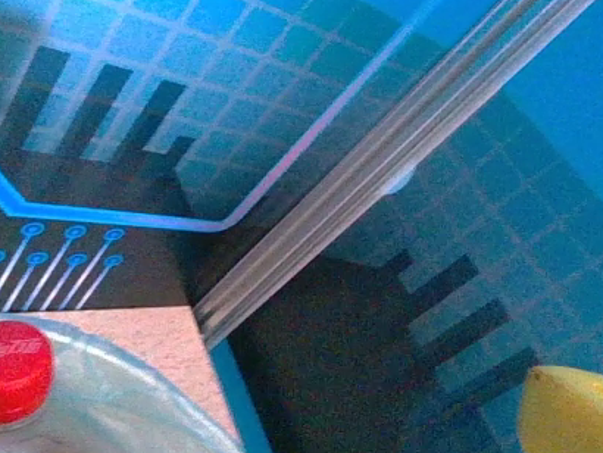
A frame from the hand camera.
Give the depth of the spot at 100,377 relative to the camera. Use a full sentence. -> From the viewpoint of this photo, the spot at 100,377 is 211mm away.
Give the depth of the spot at 406,447 relative to the camera. Use a full sentence. -> From the viewpoint of this photo, the spot at 406,447 is 531mm away.
Give the depth of the spot at 415,68 relative to the camera. Use a full sentence. -> From the viewpoint of this photo, the spot at 415,68 is 481mm away.
Give the depth of the spot at 12,99 relative to the camera. Use a full sentence. -> From the viewpoint of this photo, the spot at 12,99 is 333mm away.
Give the depth of the spot at 314,119 relative to the camera. Use a full sentence. -> From the viewpoint of this photo, the spot at 314,119 is 482mm away.
Give the depth of the spot at 305,340 relative to the camera. Use a full sentence. -> From the viewpoint of this photo, the spot at 305,340 is 614mm away.
From this vantage point, how far off is the spot at 222,186? Use a full sentence. -> The spot at 222,186 sits 506mm from the camera.
How far apart are the spot at 415,68 and the spot at 100,377 in real space, point to point? Use a full sentence. -> The straight-line distance between the spot at 415,68 and the spot at 100,377 is 369mm.
